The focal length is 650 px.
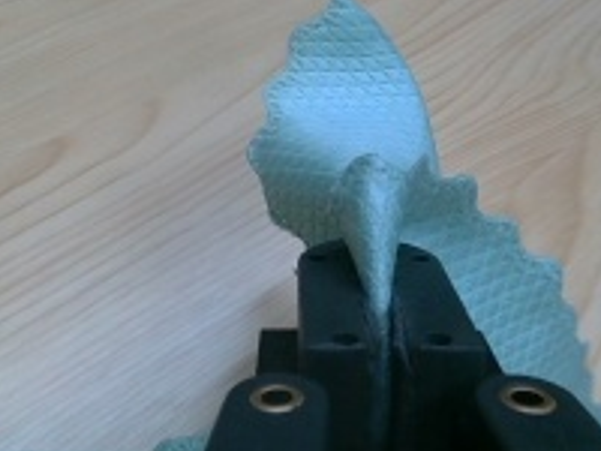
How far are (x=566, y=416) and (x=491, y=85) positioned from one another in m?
0.20

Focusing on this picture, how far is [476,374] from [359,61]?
2.77 inches

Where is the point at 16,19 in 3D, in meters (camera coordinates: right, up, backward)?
(-0.096, 0.069, -0.222)

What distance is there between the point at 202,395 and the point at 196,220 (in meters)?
0.05

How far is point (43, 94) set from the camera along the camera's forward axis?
20.2 centimetres

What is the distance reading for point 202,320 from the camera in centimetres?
16.3

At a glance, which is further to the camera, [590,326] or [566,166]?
[566,166]

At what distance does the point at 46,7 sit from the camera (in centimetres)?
22.9

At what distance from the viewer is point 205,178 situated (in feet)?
0.64

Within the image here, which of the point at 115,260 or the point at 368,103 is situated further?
the point at 115,260

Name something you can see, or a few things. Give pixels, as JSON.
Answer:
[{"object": "teal cloth", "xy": [368, 169]}]

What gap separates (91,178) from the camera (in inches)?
7.29

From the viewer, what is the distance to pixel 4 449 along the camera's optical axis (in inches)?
5.29

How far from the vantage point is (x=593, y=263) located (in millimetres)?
203

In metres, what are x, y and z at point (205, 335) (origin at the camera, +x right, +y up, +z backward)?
(-0.023, -0.027, -0.161)

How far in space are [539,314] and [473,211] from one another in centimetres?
2.8

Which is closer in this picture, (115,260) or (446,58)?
(115,260)

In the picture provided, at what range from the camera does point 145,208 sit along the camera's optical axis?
7.17 inches
